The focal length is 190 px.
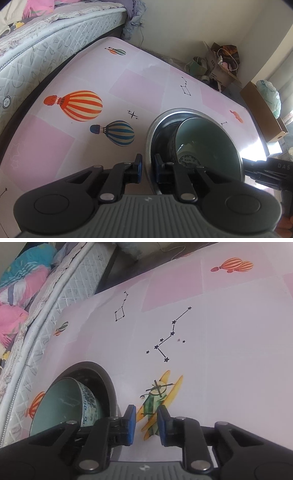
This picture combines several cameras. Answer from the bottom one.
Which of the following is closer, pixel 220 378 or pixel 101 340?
pixel 220 378

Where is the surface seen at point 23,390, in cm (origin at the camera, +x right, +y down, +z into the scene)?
(-45.4, 10.7, 58.5)

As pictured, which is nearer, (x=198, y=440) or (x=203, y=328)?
(x=198, y=440)

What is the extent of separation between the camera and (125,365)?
0.242 metres

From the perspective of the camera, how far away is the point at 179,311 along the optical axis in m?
0.233

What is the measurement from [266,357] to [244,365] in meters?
0.021

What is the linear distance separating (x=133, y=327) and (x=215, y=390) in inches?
6.22

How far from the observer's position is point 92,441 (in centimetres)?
7.0

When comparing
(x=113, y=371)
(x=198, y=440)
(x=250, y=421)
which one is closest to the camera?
(x=198, y=440)

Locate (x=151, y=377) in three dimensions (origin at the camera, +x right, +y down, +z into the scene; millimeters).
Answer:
(5, 18, 206)

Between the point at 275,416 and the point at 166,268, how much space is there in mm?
292

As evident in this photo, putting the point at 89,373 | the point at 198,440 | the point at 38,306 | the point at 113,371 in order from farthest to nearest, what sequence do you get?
the point at 38,306 → the point at 113,371 → the point at 89,373 → the point at 198,440

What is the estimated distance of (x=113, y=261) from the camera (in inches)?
49.26

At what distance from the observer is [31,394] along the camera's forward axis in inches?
14.68

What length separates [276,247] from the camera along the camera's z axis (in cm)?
18.4

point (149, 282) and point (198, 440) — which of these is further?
point (149, 282)

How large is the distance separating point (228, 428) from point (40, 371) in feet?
1.442

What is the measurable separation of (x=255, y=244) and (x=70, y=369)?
1.031 ft

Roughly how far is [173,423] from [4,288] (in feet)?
4.075

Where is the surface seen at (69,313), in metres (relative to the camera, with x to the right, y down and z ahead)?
(-0.204, -0.126, 0.463)

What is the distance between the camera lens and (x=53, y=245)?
1180mm

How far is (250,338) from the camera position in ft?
0.519

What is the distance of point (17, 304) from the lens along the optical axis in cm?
85.1
